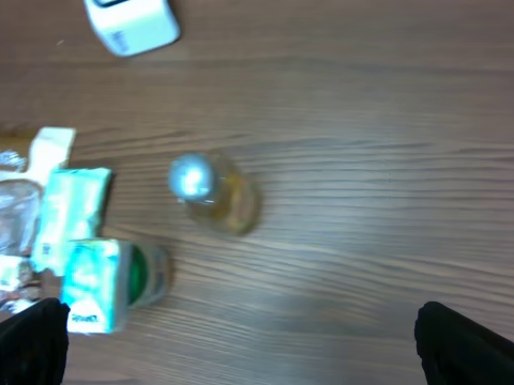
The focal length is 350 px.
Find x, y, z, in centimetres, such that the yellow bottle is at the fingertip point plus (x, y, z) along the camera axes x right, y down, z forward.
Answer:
(-2.4, -3.4, 15.2)
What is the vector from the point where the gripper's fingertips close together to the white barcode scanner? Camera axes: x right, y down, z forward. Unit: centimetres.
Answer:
(-13.3, -22.7, 31.0)
